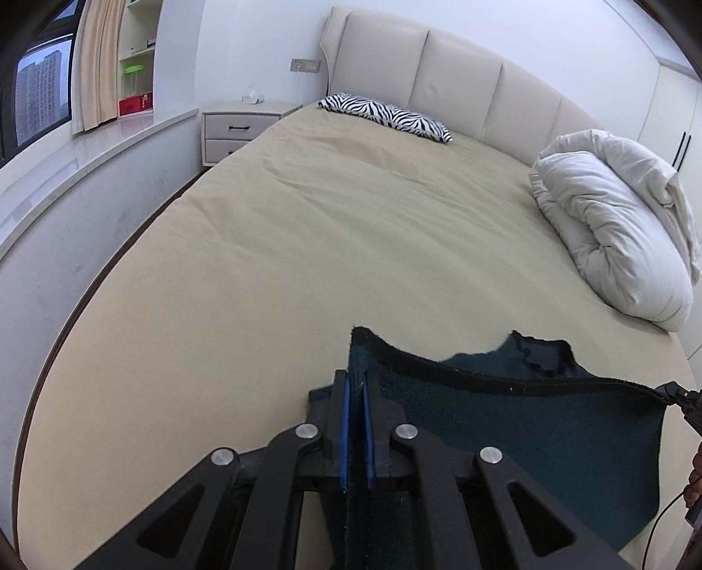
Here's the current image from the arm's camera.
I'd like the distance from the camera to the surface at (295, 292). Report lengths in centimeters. 26.1
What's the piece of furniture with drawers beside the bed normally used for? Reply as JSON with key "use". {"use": "keeping small items within reach of the bed and storing things in its drawers"}
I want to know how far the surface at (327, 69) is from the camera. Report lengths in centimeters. 124.1
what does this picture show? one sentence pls A gripper holding a dark green piece of fabric over a beige bed in a bedroom, with a second gripper at the right edge.
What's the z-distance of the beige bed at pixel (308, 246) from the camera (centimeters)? 31.5
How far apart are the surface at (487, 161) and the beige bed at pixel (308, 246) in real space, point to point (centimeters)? 101.4
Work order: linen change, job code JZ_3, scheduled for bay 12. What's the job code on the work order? JZ_3
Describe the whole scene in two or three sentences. A bedroom with a large bed covered in a beige sheet, with a zebra-print pillow by the padded headboard and a bundled white duvet on the right. A gripper in the foreground holds a dark green cloth item, with another gripper at its right end. A small nightstand and a window with a wide sill are on the left.
